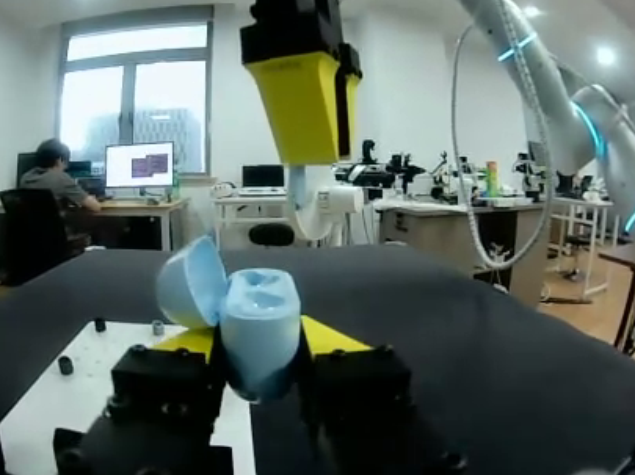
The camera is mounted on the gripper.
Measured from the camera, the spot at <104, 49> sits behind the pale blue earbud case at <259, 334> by 7.1 feet.
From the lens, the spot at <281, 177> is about 7.9 feet away.
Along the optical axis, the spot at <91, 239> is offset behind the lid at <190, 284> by 5.5 feet.
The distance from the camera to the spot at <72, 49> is 7.2 feet.
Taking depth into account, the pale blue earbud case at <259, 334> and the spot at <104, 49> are 11.3 feet apart.
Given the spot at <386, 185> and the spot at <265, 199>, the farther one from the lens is the spot at <265, 199>.
